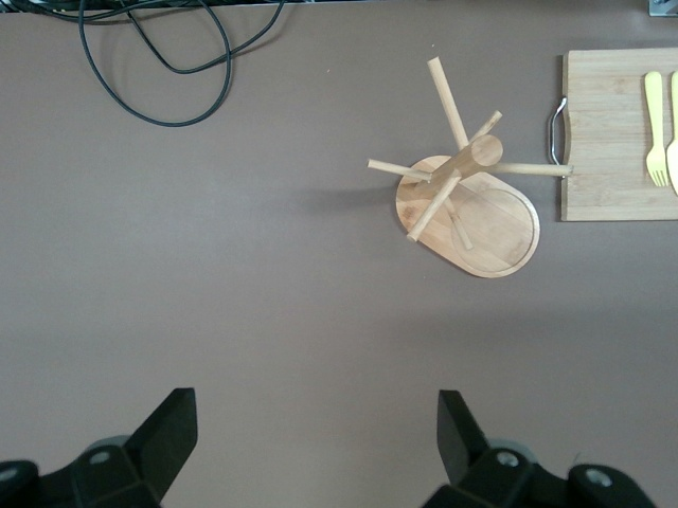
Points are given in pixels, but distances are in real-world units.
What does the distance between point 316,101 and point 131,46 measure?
0.28 m

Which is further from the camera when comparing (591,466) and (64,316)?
(64,316)

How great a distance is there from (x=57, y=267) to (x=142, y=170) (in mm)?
197

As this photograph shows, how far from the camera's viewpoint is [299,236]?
60.6cm

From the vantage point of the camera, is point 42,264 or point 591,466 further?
point 42,264

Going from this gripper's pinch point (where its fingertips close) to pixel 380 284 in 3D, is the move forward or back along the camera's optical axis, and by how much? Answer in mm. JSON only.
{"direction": "forward", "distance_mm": 443}

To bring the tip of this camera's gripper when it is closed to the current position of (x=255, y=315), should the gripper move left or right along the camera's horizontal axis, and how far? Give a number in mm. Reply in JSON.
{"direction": "left", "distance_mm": 119}

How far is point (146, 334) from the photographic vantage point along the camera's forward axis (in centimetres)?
61.9

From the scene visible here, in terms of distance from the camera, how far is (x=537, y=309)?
1.986 ft

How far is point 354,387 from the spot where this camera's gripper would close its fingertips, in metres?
0.47

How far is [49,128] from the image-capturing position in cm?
60.4

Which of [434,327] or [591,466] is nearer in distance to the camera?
[591,466]

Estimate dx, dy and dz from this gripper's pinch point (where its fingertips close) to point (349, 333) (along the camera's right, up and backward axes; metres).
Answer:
(0.020, -0.050, -0.449)

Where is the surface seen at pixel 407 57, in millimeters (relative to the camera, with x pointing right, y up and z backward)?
(94, 290, -589)

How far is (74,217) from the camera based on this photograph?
24.05 inches

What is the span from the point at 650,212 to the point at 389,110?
0.40m

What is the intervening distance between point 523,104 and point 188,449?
61.9 centimetres

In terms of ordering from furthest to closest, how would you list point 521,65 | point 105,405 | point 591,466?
point 105,405 > point 521,65 > point 591,466

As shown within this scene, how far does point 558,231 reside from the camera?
598 mm

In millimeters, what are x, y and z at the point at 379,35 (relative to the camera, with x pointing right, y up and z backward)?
(54, 322, -588)

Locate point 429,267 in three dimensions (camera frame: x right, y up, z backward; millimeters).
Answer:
(128, -13, -605)

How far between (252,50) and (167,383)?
0.51 meters

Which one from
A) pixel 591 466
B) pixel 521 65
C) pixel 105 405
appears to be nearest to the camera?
pixel 591 466

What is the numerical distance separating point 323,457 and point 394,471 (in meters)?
0.11

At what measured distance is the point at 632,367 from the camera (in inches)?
23.91

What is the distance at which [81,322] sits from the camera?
0.62m

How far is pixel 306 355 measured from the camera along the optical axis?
616 mm
